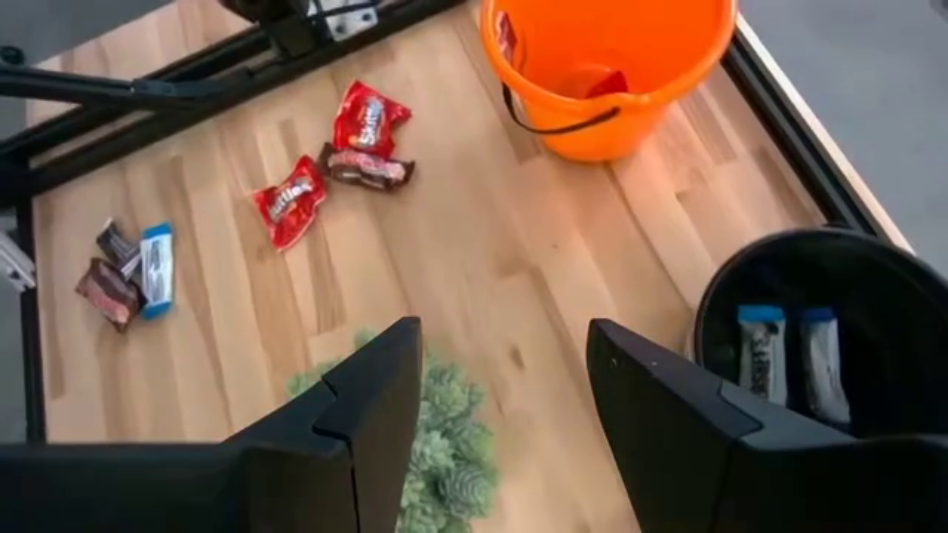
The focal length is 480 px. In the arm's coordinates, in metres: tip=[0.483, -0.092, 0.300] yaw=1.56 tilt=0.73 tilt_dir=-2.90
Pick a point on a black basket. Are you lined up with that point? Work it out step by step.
Black basket: pixel (898, 344)
Where the gripper would land if it went straight down: (565, 411)
Offset right in the image: about 0.213 m
Offset up in the image: about 0.036 m
Image right, in the arm's axes = (cos(yaw), sin(yaw)) = (cos(1.56), sin(1.56)) = (0.011, 1.000)
Image up, in the arm's axes = (-sin(yaw), cos(yaw)) = (-1.000, 0.011)
Move = offset right * image right + offset up * image up = 0.213 * (0.011, 1.000) + 0.036 * (-1.000, 0.011) = (-0.034, 0.213) m
New position = tip + move = (0.483, -0.092) + (-0.034, 0.213) = (0.449, 0.121) m
Distance to move = sqrt((-0.034)^2 + 0.213^2) = 0.216 m
Lined up (within 0.02 m)? 0.216 >= 0.02, so no
